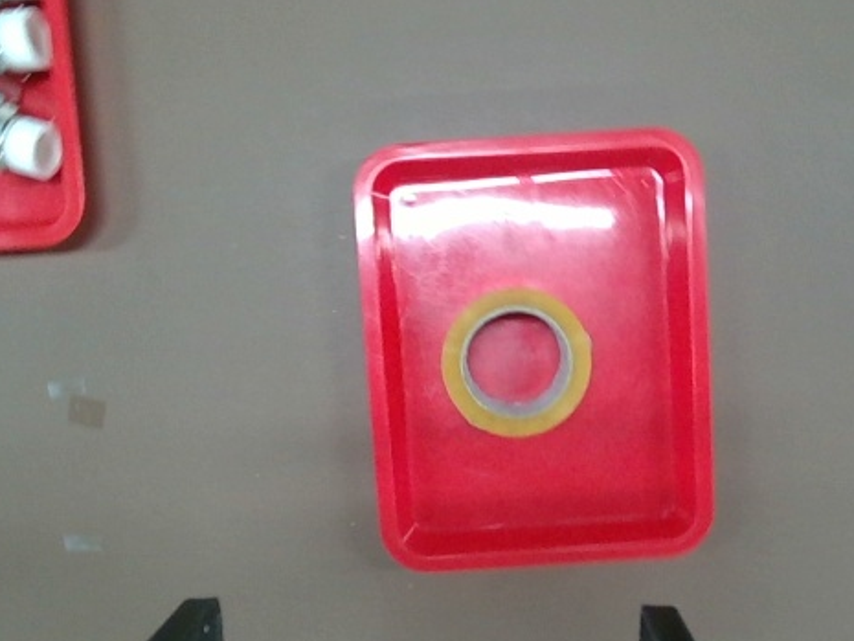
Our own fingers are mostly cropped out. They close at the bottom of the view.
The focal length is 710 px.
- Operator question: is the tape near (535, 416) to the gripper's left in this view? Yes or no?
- No.
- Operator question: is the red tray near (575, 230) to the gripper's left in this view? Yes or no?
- No.
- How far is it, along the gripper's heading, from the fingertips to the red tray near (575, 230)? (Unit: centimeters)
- 41.9 cm.
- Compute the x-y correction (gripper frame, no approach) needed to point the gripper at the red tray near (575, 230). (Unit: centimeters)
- Right 8.8 cm, up 11.8 cm.
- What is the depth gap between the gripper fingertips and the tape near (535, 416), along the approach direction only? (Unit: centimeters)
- 38.8 cm.
